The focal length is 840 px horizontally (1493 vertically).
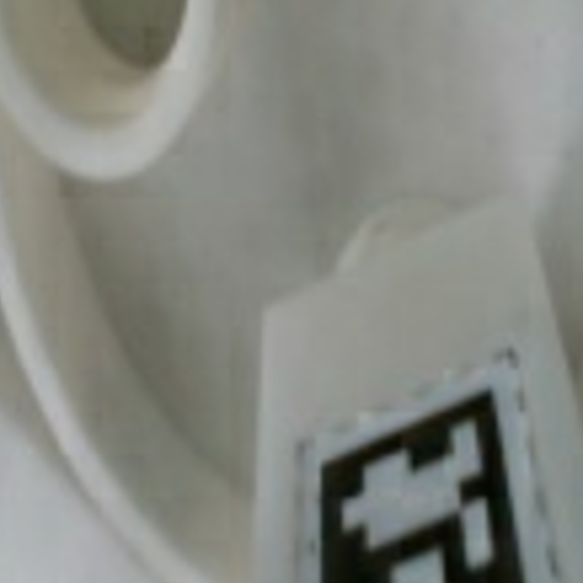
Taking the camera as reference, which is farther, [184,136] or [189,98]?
[184,136]

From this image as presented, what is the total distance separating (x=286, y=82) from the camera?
13.0 cm

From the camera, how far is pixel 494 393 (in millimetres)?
92

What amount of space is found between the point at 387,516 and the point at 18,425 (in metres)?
0.06

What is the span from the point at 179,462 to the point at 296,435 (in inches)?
1.53

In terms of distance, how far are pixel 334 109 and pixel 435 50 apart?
0.02 m

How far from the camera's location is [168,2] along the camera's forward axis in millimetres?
130

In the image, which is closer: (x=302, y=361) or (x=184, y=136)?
(x=302, y=361)

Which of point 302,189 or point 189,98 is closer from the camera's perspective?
point 189,98

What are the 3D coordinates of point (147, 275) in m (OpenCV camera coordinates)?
(-0.023, -0.001, 0.135)

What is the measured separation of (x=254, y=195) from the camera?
0.13m

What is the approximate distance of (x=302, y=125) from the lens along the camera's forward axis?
0.13 meters

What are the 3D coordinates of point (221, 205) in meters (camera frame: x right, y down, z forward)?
(-0.011, -0.007, 0.134)

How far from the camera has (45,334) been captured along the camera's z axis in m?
0.12

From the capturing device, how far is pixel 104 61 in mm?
128

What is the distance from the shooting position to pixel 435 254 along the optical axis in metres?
0.11

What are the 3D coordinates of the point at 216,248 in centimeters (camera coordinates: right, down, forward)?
(-1.2, -0.4, 13.5)

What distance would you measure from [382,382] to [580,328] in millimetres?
43

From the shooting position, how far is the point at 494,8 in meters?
0.12

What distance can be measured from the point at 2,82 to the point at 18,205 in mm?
11
